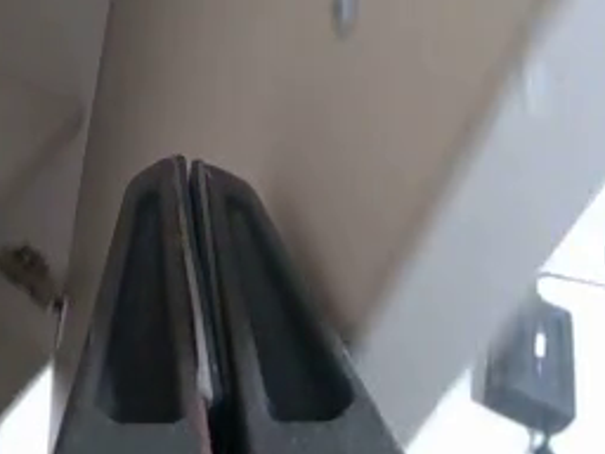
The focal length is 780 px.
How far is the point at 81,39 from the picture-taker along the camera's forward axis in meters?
0.471

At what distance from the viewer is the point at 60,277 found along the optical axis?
1.911 ft

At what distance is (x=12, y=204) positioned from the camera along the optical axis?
562mm

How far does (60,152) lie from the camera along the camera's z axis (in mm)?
512

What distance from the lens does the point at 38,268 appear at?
58.5 cm
